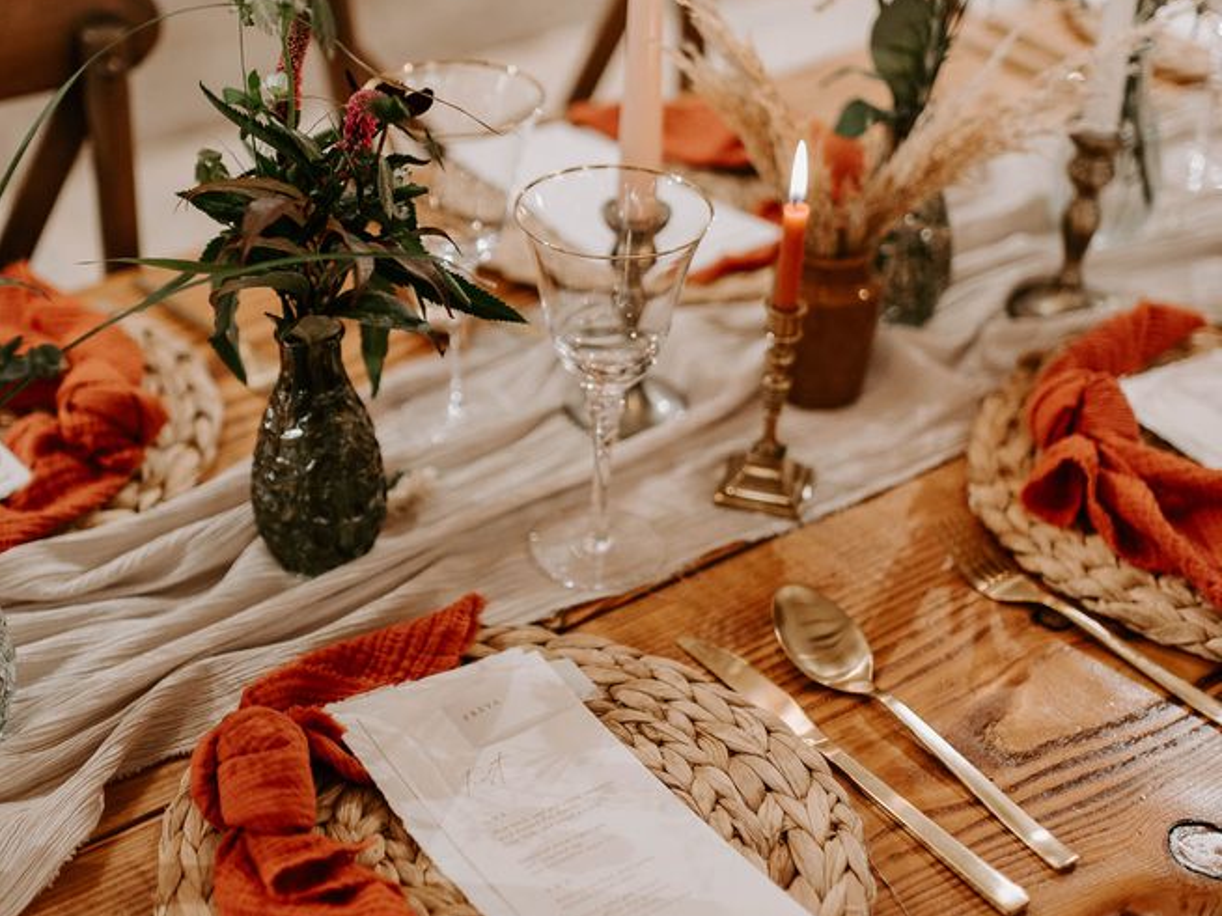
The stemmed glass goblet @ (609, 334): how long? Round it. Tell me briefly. close to 9 inches
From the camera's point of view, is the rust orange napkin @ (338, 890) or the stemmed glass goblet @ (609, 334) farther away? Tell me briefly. the stemmed glass goblet
